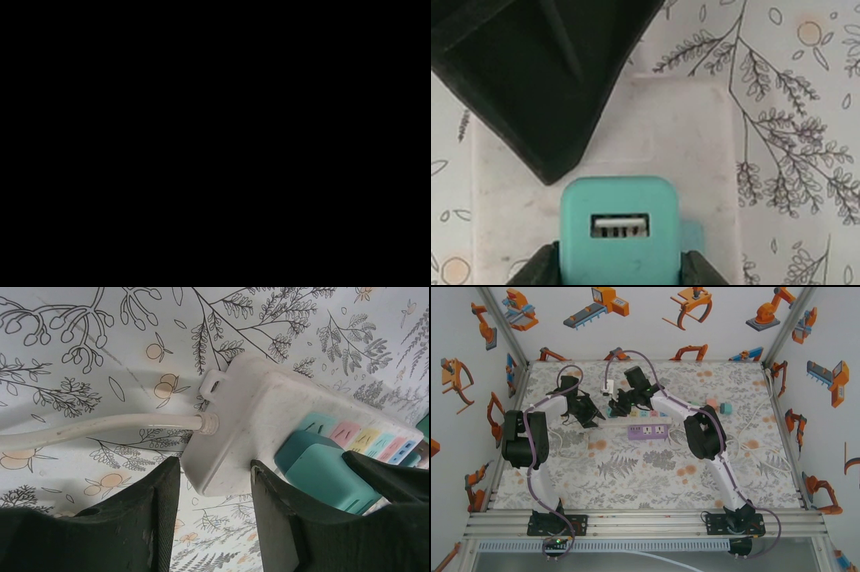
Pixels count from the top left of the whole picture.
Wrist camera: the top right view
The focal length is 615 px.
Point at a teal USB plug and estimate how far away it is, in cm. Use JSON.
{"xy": [620, 257], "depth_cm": 12.7}
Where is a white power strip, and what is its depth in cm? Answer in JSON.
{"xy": [707, 144], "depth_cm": 18.1}
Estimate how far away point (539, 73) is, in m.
0.137
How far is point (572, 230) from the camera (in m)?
0.128
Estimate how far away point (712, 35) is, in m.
0.219
